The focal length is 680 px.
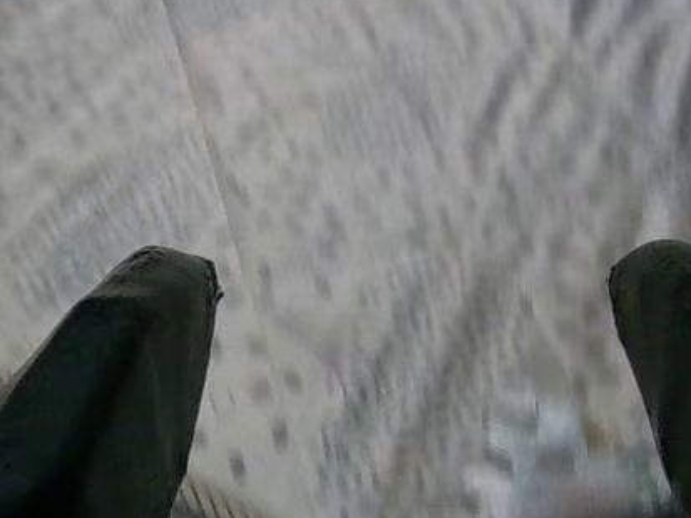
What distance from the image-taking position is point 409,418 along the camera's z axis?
23.3cm

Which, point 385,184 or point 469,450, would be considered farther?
point 385,184

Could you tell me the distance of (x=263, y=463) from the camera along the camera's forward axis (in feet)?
0.75

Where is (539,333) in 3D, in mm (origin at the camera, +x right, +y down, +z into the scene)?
(71, 27, 249)

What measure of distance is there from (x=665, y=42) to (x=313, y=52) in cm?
18.9

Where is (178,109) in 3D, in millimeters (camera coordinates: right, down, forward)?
(-84, -75, 342)

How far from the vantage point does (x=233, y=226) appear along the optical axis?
29.1 cm

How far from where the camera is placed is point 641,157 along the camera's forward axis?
0.981 ft

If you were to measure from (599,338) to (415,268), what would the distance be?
0.07 metres

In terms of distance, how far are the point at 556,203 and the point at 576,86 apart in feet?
0.27

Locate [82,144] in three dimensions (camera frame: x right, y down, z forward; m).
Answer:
(-0.127, -0.055, 0.332)

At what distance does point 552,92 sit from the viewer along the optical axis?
0.33 metres

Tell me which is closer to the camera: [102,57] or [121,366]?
[121,366]

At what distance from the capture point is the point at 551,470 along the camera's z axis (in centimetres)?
21.6

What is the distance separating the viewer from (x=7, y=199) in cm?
31.2

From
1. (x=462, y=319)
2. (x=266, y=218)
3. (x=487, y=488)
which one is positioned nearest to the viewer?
(x=487, y=488)

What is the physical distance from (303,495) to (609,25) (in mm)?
295

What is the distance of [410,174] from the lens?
302mm

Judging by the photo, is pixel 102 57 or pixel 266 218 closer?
pixel 266 218

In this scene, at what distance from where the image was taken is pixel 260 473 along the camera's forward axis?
0.743 ft

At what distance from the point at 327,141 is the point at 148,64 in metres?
0.12

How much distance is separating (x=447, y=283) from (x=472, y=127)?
9.2 cm

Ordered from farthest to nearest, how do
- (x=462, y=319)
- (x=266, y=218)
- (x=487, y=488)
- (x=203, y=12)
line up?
1. (x=203, y=12)
2. (x=266, y=218)
3. (x=462, y=319)
4. (x=487, y=488)
